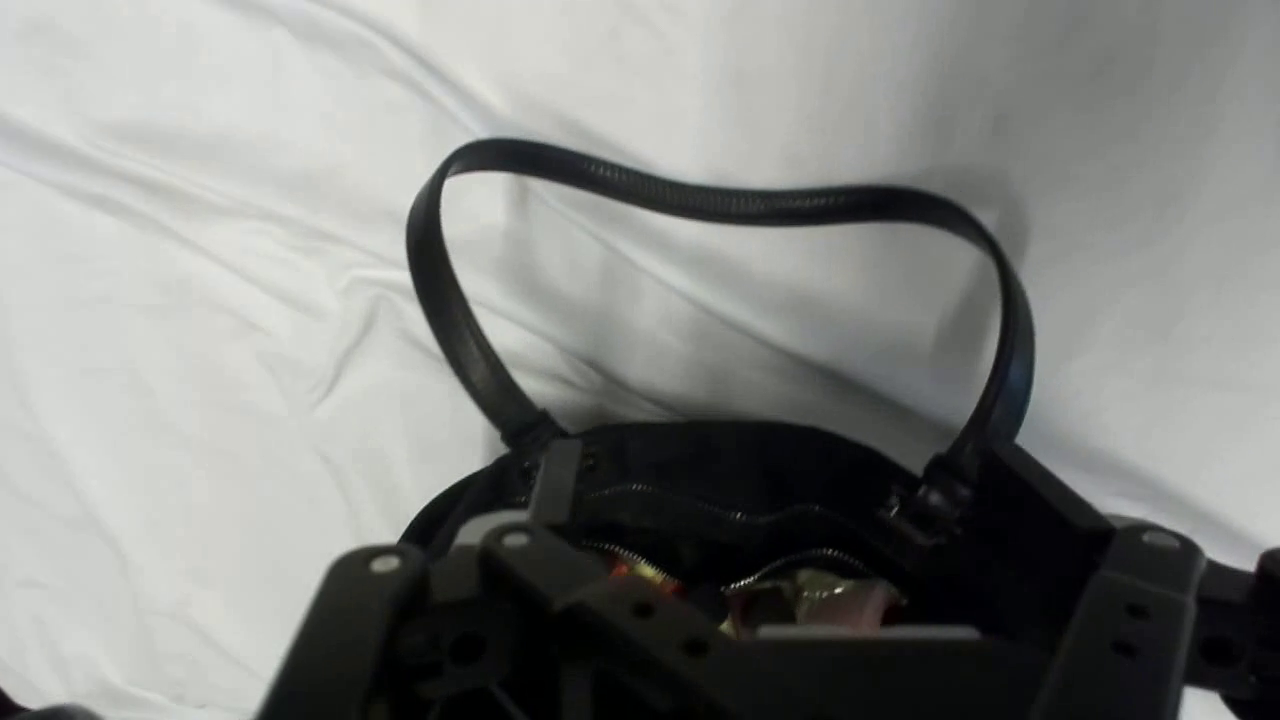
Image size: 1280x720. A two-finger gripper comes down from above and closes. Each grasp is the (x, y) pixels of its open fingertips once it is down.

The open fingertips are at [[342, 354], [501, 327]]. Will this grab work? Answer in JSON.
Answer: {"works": false, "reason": "finger_hits_object"}

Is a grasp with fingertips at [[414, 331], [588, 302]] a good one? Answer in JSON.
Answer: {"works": true}

